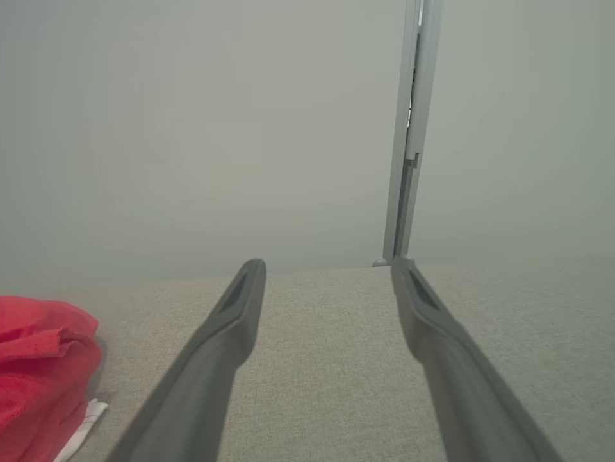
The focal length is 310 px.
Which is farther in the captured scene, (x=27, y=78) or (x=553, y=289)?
(x=27, y=78)

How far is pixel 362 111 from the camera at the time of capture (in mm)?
653

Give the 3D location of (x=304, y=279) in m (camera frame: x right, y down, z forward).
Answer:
(-0.003, 0.069, 0.448)

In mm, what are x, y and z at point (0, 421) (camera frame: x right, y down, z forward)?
(-172, 106, 175)

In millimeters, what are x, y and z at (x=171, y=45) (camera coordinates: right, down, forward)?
(-234, -321, 571)

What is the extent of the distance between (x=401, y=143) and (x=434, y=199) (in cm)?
16.4

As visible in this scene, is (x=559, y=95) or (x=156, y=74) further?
(x=559, y=95)

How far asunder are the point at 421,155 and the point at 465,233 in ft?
0.808

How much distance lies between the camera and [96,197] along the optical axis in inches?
25.30

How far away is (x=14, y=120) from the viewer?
0.576m

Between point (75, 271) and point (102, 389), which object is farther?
point (75, 271)

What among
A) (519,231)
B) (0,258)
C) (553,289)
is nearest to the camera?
(553,289)

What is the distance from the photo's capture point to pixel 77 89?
22.61 inches

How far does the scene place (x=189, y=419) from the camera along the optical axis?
0.187ft

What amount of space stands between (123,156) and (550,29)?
0.905 m

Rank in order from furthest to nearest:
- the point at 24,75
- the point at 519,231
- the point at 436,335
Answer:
the point at 519,231, the point at 24,75, the point at 436,335

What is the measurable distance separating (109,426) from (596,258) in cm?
72.7

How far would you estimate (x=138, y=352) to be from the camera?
0.305m

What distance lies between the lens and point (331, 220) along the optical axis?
2.389 ft

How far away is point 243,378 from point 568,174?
35.69 inches

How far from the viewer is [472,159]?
0.716 metres

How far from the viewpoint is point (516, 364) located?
0.267m

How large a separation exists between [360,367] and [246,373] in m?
0.100
